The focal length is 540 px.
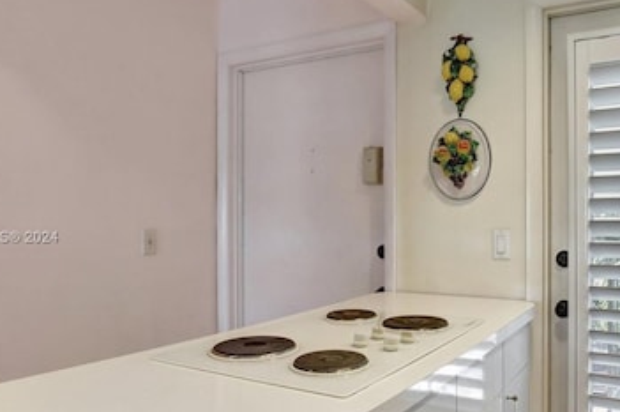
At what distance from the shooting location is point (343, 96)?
242 centimetres

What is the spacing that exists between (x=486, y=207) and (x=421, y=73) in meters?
0.60

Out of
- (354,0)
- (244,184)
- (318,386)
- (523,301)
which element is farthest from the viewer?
(244,184)

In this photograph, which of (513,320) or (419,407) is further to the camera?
(513,320)

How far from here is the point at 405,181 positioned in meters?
2.14

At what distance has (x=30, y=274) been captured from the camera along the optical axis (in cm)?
207

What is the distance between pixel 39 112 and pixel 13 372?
913 mm

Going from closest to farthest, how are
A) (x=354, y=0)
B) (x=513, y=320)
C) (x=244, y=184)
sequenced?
(x=513, y=320) < (x=354, y=0) < (x=244, y=184)

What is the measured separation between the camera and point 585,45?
5.77 ft

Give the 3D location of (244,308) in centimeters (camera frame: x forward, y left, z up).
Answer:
(271, 31, -51)

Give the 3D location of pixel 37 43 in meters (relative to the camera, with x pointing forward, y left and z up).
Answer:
(2.12, 0.94, 0.57)

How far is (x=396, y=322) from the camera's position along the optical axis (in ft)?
4.80

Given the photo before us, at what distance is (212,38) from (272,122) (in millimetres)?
508

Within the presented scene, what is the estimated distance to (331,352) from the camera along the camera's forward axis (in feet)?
3.80

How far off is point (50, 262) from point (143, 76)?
0.86 meters

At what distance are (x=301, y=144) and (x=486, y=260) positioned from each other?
1.05m

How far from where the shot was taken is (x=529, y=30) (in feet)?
6.14

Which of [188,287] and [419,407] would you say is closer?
[419,407]

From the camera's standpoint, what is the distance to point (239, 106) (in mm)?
2733

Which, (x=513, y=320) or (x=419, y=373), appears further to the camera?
(x=513, y=320)

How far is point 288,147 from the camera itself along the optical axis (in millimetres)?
2595

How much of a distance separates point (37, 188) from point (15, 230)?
17 cm

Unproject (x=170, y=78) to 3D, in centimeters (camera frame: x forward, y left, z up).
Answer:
(256, 60, 56)
